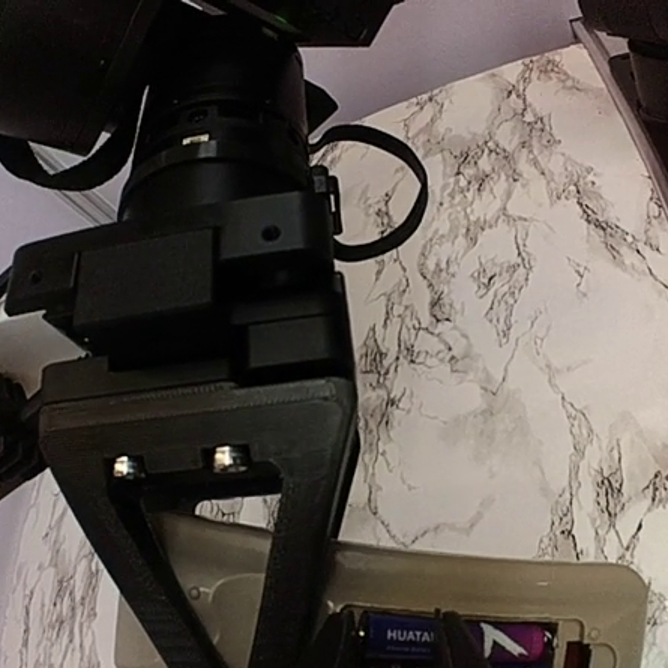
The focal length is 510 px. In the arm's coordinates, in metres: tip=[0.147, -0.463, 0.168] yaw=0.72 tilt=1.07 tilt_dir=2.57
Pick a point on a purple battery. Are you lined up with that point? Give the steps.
Purple battery: pixel (395, 637)
Where the gripper would land, going straight down: (411, 636)
Gap right in the picture ≈ -0.004 m
Gap up in the picture ≈ 0.000 m
Picture right, in the arm's axes = (cos(yaw), sin(yaw)) = (cos(0.72), sin(0.72)) = (0.752, 0.659)
Picture up, in the arm's axes = (-sin(yaw), cos(yaw)) = (-0.659, 0.752)
Move = gap right × picture right + gap up × picture up = -0.004 × (0.752, 0.659) + 0.000 × (-0.659, 0.752) = (-0.003, -0.003) m
Goal = tip + move = (0.147, -0.463) + (-0.003, -0.003) = (0.144, -0.466) m
Distance to move = √((-0.003)² + (-0.003)²) = 0.004 m
Lined up (within 0.02 m)? 0.004 < 0.02, so yes
